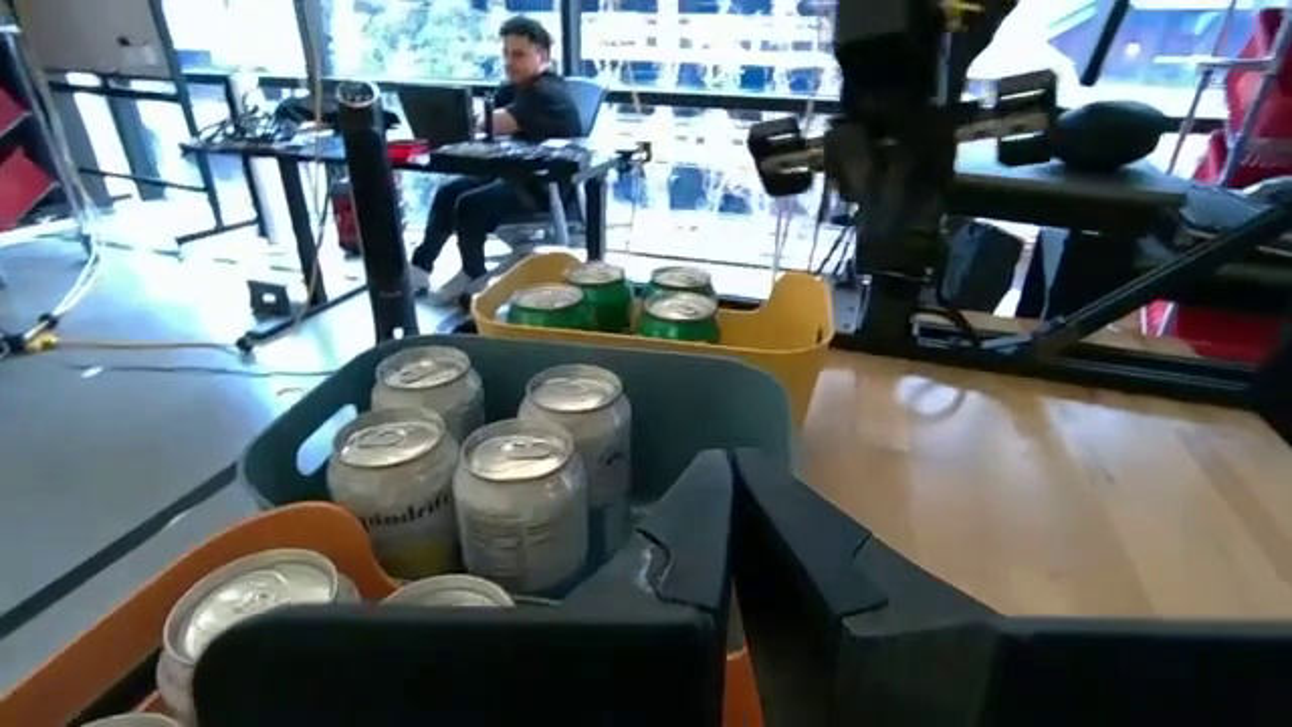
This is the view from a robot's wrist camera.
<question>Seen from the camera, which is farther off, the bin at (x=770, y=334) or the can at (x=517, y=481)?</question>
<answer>The bin.</answer>
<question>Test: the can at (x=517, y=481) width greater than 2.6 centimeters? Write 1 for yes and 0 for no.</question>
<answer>1</answer>
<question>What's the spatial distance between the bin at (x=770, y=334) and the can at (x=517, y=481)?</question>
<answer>About 36.0 centimeters.</answer>
